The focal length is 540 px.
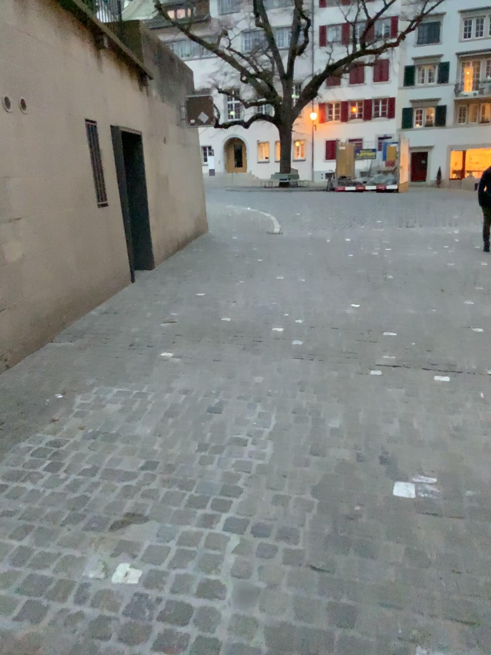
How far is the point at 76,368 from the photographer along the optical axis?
3.83 meters

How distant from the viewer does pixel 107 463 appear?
2557 millimetres

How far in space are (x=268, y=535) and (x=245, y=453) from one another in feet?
2.06

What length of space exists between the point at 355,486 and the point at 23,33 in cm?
429

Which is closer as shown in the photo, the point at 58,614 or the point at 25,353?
the point at 58,614

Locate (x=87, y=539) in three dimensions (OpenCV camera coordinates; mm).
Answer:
(-588, 819, 2014)

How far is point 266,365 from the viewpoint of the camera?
386cm

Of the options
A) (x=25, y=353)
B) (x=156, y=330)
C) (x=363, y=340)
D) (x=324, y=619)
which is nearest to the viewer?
(x=324, y=619)

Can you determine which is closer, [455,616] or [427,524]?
[455,616]

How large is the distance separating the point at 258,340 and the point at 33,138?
2.46m

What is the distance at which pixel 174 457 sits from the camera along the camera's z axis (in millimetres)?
2607

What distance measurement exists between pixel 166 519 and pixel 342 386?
66.1 inches

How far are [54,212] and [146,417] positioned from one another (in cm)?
246

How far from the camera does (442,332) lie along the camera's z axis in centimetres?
462

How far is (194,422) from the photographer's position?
2.99m

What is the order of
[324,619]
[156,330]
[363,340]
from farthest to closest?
[156,330] > [363,340] > [324,619]

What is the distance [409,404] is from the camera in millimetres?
3211

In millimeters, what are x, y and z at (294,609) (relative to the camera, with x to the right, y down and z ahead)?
(157, 912, 1706)

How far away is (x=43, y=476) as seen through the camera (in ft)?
8.05

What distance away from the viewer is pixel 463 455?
2.64m

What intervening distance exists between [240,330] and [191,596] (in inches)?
120

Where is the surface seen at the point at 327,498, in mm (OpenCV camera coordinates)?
(351, 756, 2285)
